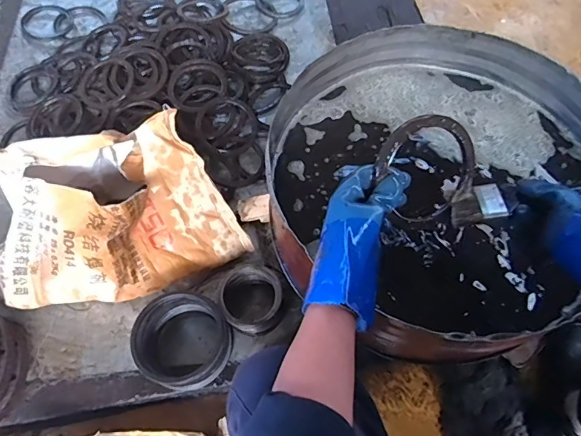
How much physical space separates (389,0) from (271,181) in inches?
35.86

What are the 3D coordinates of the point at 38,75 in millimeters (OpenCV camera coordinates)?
(-654, -371, 1123)

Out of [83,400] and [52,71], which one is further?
[52,71]

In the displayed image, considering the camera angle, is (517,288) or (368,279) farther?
(517,288)

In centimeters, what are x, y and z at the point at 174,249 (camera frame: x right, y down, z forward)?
(-24.1, 6.5, 90.4)

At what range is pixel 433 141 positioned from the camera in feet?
2.495

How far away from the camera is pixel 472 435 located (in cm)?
80.1

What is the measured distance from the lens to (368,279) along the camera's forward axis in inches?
19.72

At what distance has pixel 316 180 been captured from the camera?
2.476ft

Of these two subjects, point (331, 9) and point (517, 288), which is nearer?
point (517, 288)

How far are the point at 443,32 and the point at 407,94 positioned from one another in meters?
0.119

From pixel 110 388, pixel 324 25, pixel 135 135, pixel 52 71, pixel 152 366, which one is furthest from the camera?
pixel 324 25

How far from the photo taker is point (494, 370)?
2.682ft

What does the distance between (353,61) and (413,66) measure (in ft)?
0.392

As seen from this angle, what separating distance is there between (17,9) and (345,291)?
134.9 cm

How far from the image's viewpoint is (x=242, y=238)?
3.078ft

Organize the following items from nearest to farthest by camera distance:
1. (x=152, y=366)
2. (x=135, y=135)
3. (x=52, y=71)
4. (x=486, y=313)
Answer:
(x=486, y=313), (x=152, y=366), (x=135, y=135), (x=52, y=71)

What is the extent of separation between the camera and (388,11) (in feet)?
4.147

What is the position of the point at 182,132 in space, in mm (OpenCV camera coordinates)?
(-259, -207, 1048)

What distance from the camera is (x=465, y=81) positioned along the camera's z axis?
0.843 metres

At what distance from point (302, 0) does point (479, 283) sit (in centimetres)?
98.7

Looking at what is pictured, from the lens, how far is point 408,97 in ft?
2.706

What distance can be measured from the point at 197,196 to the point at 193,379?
362 millimetres
